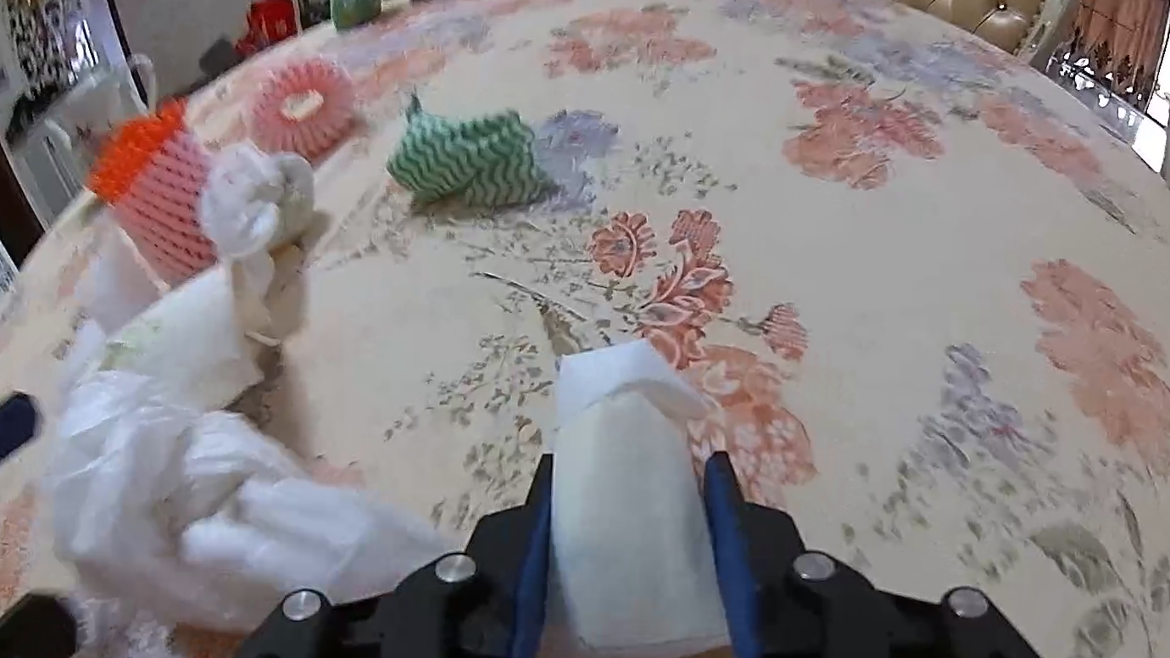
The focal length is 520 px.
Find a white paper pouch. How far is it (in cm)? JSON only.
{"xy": [635, 585], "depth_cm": 8.9}
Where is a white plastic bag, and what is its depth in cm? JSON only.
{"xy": [202, 512], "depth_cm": 8.7}
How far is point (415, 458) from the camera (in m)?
0.147
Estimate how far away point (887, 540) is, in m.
0.123
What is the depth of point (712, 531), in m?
0.100
